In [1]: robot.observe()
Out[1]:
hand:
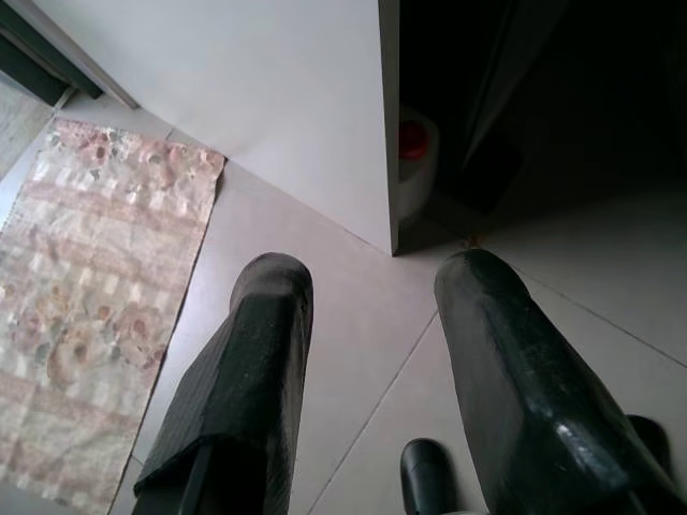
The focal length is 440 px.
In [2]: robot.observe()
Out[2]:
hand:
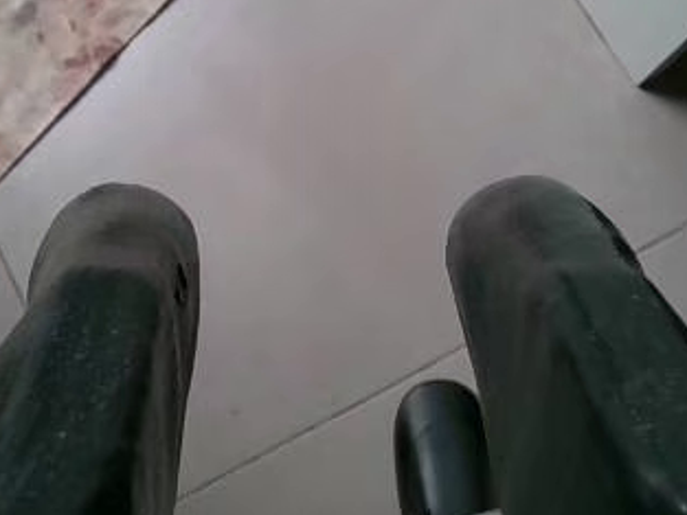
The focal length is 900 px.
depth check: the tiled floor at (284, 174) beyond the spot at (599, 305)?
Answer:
yes
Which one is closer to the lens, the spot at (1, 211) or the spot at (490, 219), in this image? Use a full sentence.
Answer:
Out of the spot at (1, 211) and the spot at (490, 219), closest to the camera is the spot at (490, 219).
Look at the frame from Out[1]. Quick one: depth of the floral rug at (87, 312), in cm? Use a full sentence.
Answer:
Measured from the camera, the floral rug at (87, 312) is 74.6 centimeters away.
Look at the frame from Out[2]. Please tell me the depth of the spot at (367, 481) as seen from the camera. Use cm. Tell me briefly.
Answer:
The spot at (367, 481) is at a depth of 67.1 centimeters.
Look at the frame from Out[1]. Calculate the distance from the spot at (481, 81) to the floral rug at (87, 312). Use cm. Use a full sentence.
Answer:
The real-world distance between the spot at (481, 81) and the floral rug at (87, 312) is approximately 71.7 centimeters.
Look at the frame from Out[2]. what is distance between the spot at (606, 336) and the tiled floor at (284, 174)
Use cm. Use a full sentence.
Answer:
In the real scene, the spot at (606, 336) and the tiled floor at (284, 174) are separated by 62.3 centimeters, point to point.
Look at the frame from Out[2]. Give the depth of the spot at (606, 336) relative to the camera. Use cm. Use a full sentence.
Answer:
The spot at (606, 336) has a depth from the camera of 7.0 centimeters.
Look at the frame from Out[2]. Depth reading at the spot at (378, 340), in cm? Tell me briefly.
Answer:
The depth of the spot at (378, 340) is 67.5 centimeters.
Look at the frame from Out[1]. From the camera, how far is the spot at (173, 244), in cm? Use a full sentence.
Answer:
From where the picture was taken, the spot at (173, 244) is about 75.4 centimeters away.
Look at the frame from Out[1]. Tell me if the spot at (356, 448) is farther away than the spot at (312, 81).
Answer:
yes
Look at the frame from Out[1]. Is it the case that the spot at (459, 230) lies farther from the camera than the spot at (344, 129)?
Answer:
yes
